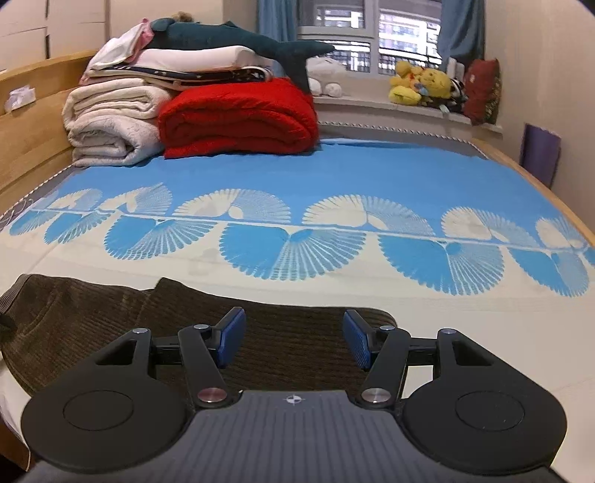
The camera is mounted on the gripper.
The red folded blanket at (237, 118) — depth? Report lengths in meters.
I'd say 0.817 m.
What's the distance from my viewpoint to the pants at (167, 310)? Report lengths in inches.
Depth: 13.4 in.
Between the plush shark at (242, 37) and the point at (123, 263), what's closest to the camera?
Going with the point at (123, 263).
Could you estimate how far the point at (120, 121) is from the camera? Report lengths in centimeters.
It's roughly 83.4 cm from the lens.
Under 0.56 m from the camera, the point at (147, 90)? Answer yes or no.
no
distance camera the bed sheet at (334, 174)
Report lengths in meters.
Depth: 0.767 m.
